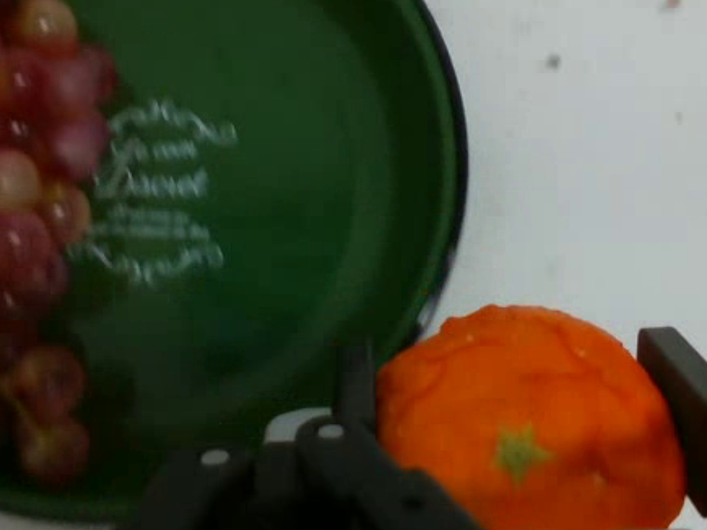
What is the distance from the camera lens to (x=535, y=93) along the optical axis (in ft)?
1.124

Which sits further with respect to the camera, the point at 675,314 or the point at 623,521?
the point at 675,314

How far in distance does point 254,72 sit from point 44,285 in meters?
0.103

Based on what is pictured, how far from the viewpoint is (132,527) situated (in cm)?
12.2

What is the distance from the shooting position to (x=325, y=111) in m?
0.341

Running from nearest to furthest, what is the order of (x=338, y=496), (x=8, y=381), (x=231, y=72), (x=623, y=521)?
(x=338, y=496) < (x=623, y=521) < (x=8, y=381) < (x=231, y=72)

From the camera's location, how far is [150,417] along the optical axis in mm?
328

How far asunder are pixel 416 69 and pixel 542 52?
53 millimetres

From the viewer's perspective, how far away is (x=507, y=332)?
188 mm

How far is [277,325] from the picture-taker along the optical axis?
0.332 m

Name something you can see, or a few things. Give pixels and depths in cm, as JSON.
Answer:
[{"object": "green plate", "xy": [303, 91], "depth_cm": 34.3}]

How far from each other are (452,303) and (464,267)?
0.51 inches

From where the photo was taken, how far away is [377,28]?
12.96 inches

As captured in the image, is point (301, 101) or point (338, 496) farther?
point (301, 101)

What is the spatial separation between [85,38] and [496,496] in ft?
0.830

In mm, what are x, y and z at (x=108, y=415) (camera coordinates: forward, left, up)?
(329, 82, -50)

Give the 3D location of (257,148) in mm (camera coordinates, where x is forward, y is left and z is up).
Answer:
(343, 34, 41)

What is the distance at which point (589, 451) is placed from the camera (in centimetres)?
16.1
